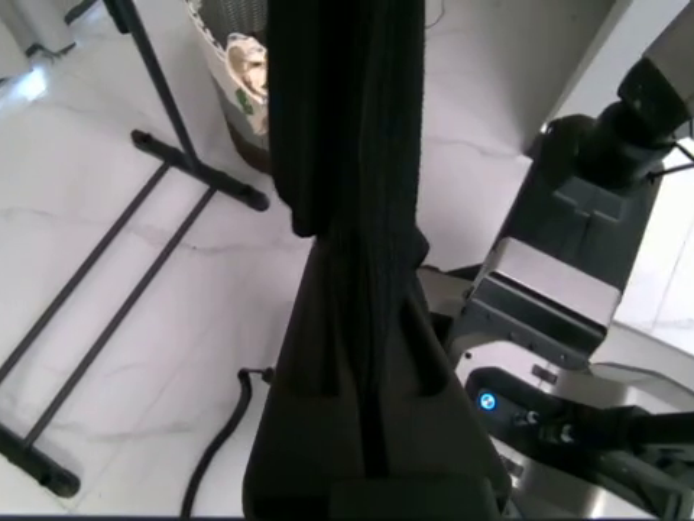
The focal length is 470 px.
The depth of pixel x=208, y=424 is 0.919 meters.
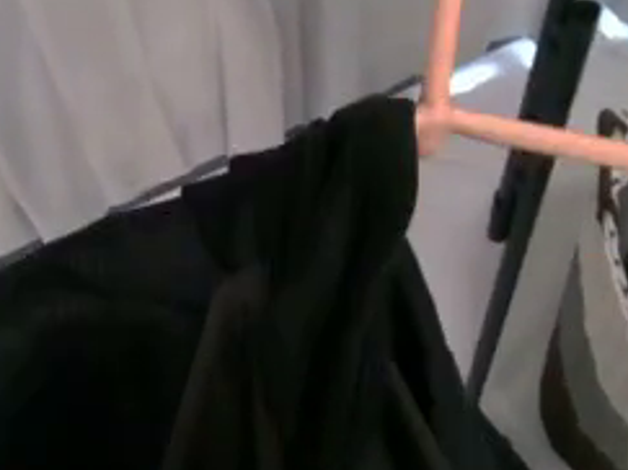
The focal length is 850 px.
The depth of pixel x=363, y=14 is 1.417 meters.
